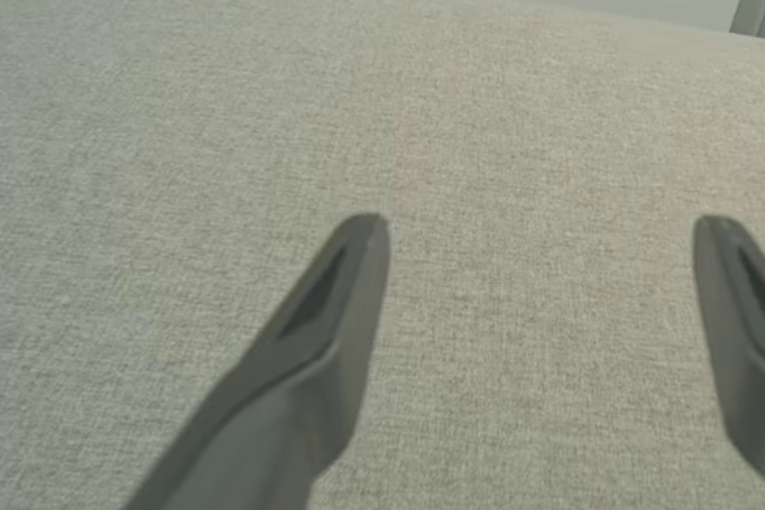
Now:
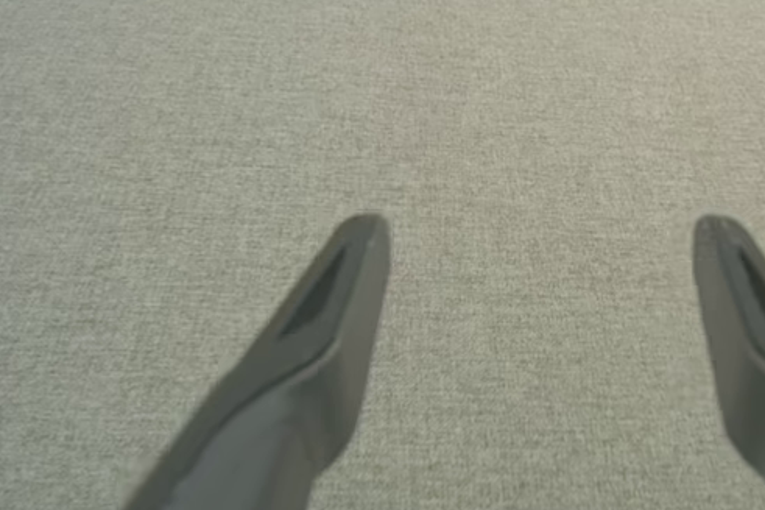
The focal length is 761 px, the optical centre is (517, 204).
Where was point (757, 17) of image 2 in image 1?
out of view
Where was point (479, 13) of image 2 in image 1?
[551, 111]
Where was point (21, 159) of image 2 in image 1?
[105, 241]
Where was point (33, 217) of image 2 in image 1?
[112, 304]
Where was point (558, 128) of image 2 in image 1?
[625, 241]
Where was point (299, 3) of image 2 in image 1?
[379, 92]
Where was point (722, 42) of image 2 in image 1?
out of view
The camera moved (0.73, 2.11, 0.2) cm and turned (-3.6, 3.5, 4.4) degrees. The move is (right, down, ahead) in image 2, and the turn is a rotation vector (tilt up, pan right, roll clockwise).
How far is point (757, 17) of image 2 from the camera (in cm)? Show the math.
Same point in image 1: out of view, so can't triangulate
Estimated depth ≈ 37.2 cm
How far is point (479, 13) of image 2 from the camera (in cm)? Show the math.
Same point in image 1: (551, 111)
Lens distortion: small
With the camera's turn undone = (551, 111) rotated by (3.6, -3.5, -4.4) degrees = (495, 62)
Disparity in y = 62 - 13 = 49 px
Pixels from centre = 62 - 204 = -142 px
Depth = (focal length × move down - pixels from centre × move ahead) / disparity = (761 × 2.11 - (-142) × 0.2) / 49 = (1605.71 - (-28.4)) / 49 = 1634.11 / 49 = 33.3 cm
